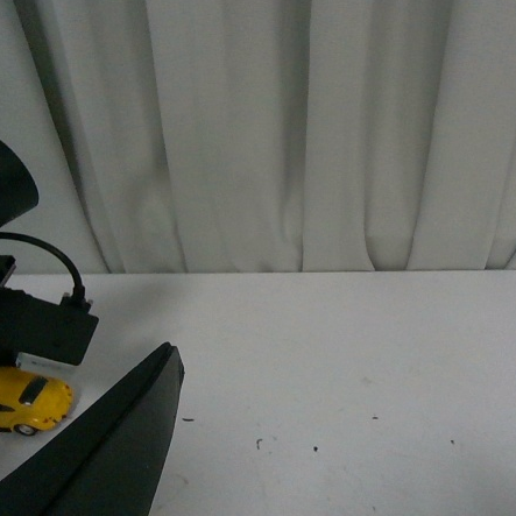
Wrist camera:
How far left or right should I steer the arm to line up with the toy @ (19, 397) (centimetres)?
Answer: My estimate is 23.0 cm to the left.
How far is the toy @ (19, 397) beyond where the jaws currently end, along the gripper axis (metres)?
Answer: Still 0.166 m.
